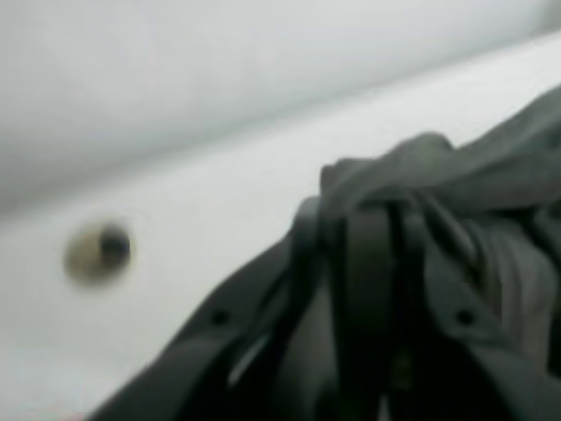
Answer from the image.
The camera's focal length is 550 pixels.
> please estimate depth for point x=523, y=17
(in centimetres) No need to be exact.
64cm
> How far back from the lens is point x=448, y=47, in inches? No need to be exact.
25in
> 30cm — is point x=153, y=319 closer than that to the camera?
no
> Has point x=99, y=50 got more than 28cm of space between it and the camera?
yes
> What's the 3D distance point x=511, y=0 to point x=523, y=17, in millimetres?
34mm
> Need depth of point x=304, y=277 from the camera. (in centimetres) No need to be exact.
10cm
